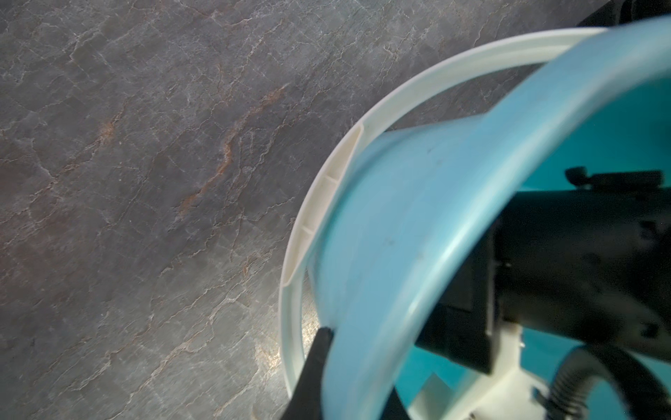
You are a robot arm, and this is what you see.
What's the camera's distance to the spot at pixel (160, 394)? Answer in cm. Spell it out.
Twenty-three centimetres

Please report the distance between the lens and the grey marbled tabletop at (146, 182). Answer in cm. Spell it out.
Twenty-four centimetres

Say whether the spot at pixel (235, 283) is located less than 60 centimetres from the camera that shot this. True or false?
True

Going by depth from the camera, is the spot at pixel (326, 126) the nearer one relative to the spot at pixel (333, 355)? True or false?
False

How far does the spot at pixel (210, 370) lie from the point of view of this shot? Answer in cm. Spell it out.
Twenty-four centimetres

Report the depth value at the spot at pixel (254, 344). Answer in cm. Spell it out.
Twenty-five centimetres

From the camera, how far is the spot at pixel (88, 197)? Answer in cm. Spell it out.
Twenty-three centimetres

